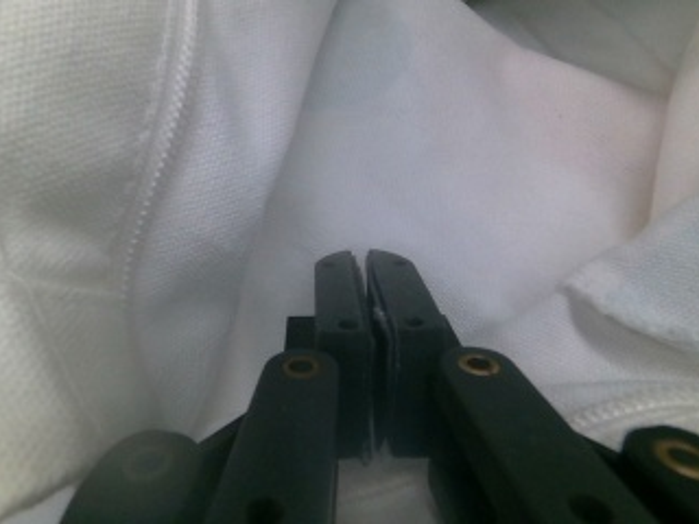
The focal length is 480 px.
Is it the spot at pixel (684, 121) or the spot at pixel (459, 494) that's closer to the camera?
spot at pixel (459, 494)
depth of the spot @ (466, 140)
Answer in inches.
5.7
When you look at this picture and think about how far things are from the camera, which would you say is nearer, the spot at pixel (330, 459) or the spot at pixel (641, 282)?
spot at pixel (330, 459)
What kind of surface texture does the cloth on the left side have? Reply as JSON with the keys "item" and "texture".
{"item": "cloth", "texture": "woven"}
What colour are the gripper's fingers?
The gripper's fingers are black.
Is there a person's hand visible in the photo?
No, there is no hand in view.
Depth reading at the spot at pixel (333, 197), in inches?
4.8
